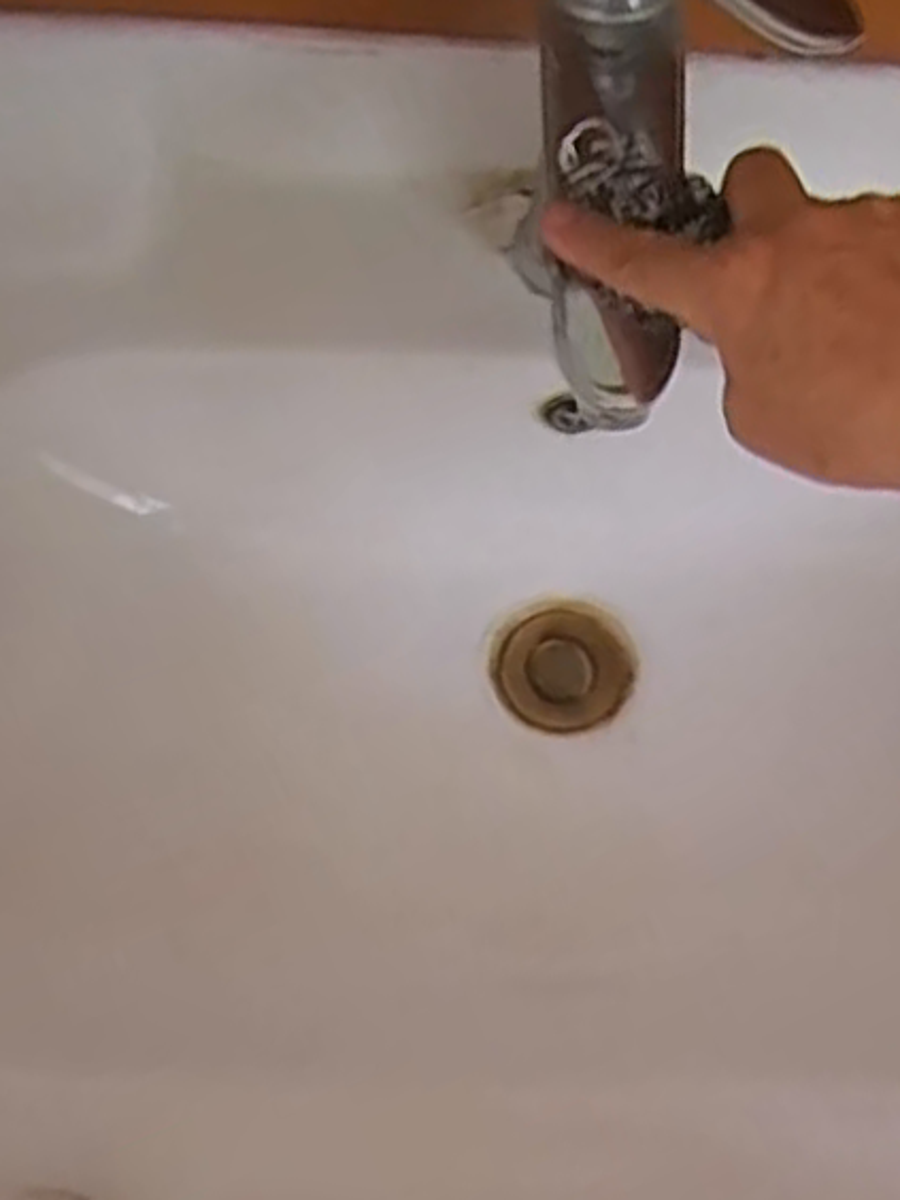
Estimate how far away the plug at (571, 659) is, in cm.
63.0
